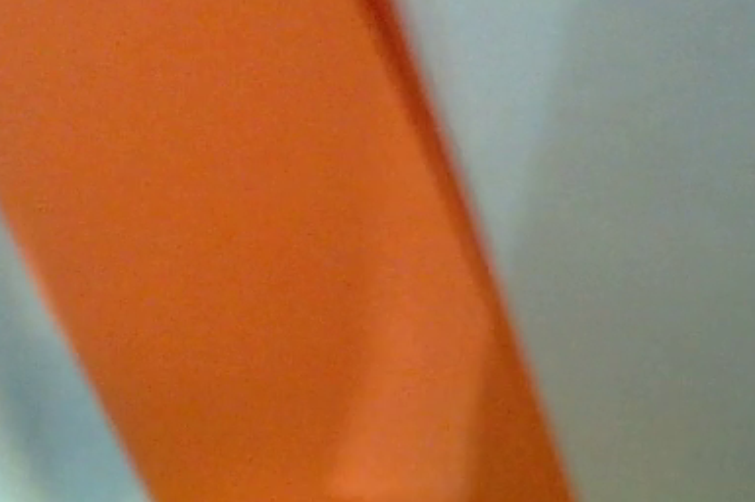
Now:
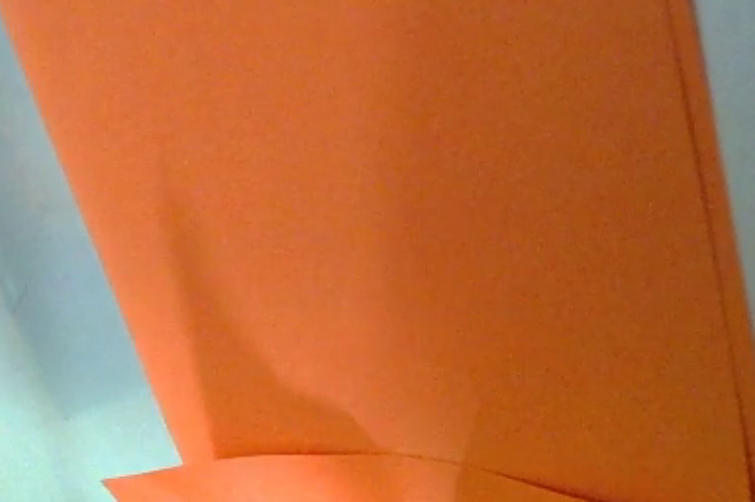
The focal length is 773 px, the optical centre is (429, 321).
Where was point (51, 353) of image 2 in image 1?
[50, 467]
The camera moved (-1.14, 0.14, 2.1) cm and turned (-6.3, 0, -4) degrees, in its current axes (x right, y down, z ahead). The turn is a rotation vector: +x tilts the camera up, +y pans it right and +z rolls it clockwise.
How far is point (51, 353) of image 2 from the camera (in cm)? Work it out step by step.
In image 1: (50, 467)
Lens distortion: small
Corrected for the turn = (50, 467) rotated by (6.3, 0, 4) degrees = (49, 354)
Shift in x = 49 − 51 = -2 px, too small to triangulate
Estimated depth ≈ 17.6 cm
